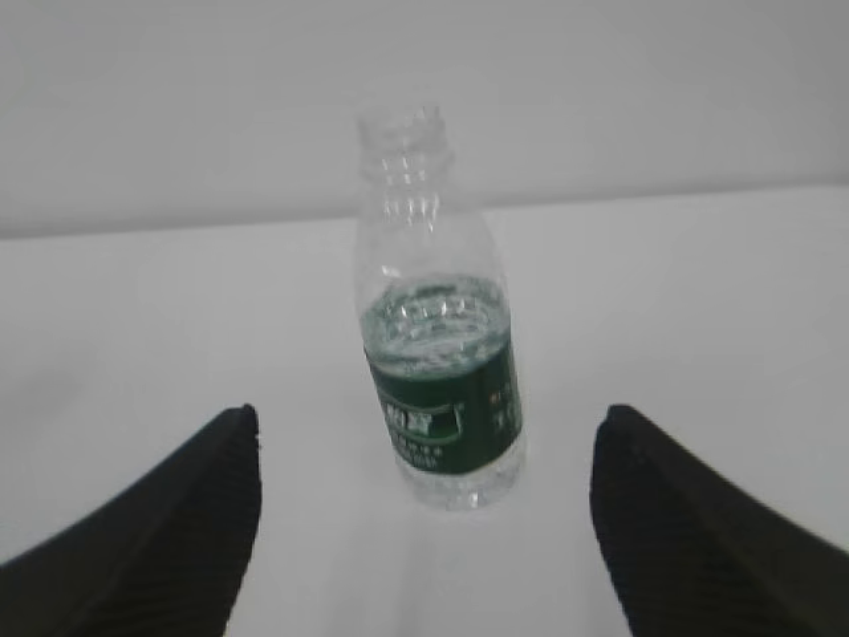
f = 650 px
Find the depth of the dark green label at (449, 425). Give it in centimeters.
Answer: 25 cm
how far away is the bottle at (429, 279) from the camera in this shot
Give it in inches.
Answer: 9 in
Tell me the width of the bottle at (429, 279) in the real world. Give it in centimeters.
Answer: 6 cm
